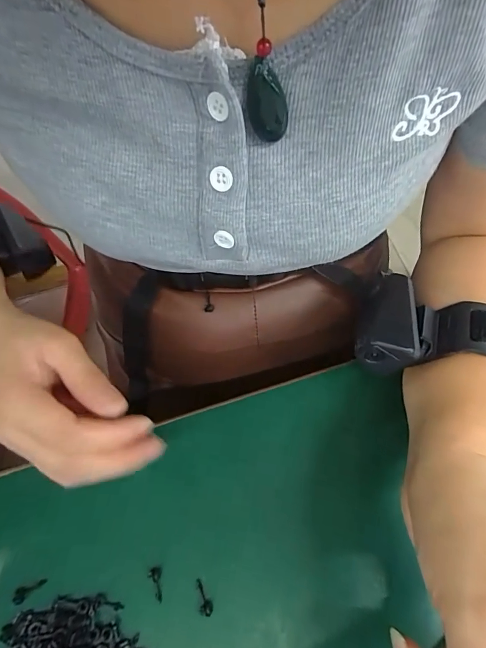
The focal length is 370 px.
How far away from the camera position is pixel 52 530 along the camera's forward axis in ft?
0.74

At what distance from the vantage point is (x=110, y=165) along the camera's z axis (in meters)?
0.18

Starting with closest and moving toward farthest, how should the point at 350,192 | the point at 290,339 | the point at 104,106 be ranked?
the point at 104,106, the point at 350,192, the point at 290,339

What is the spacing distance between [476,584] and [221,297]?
0.22m

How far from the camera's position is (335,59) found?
147 mm

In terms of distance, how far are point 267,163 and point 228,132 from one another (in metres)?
0.03

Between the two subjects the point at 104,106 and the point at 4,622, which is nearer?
the point at 104,106

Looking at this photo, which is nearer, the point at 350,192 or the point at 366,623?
the point at 350,192

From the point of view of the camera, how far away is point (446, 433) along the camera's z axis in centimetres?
18.0

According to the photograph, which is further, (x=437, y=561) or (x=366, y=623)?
(x=366, y=623)

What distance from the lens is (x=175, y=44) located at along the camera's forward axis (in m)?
0.15

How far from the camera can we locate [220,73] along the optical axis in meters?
0.14

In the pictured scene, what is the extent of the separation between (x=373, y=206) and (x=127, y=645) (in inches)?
10.71

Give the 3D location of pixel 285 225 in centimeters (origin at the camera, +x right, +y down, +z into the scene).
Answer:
(2.2, -5.2, 19.4)

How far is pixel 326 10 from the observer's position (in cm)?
13.9

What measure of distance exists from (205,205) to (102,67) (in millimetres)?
69

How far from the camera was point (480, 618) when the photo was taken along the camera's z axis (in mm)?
132

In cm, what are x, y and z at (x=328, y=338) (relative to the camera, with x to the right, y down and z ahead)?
(7.2, 1.3, 30.6)

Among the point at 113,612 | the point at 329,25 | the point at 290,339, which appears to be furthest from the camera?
the point at 290,339

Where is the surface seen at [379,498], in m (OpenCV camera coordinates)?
(0.090, 0.115, 0.240)

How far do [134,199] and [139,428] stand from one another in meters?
0.13

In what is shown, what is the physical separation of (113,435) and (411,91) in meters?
0.22

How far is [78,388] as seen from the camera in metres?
0.21
